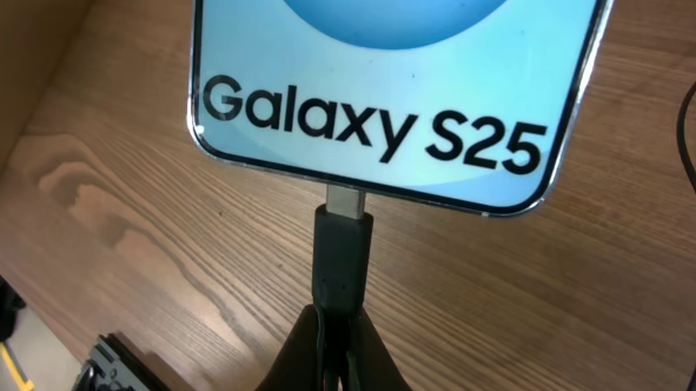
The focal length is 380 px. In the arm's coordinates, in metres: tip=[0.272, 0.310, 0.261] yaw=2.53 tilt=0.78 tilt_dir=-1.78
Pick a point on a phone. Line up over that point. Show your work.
Phone: at (390, 83)
Going straight down, the gripper lands at: (445, 299)
Gap right in the picture ≈ 0.023 m, after correcting for the viewing angle (in raw pixels, the point is left of the landing spot)
Gap up in the picture ≈ 0.043 m
Picture right, in the arm's axes = (cos(yaw), sin(yaw)) = (cos(2.53), sin(2.53)) = (-0.819, 0.574)
Picture up, in the arm's axes = (-sin(yaw), cos(yaw)) = (-0.574, -0.819)
Move = gap right · picture right + gap up · picture up = 0.023 · (-0.819, 0.574) + 0.043 · (-0.574, -0.819) = (-0.044, -0.022) m
New position = tip + move = (0.272, 0.310) + (-0.044, -0.022) = (0.228, 0.288) m
Length of the move = √((-0.044)² + (-0.022)²) = 0.049 m
Lined up to begin with (within 0.02 m)? 0.049 ≥ 0.02, so no
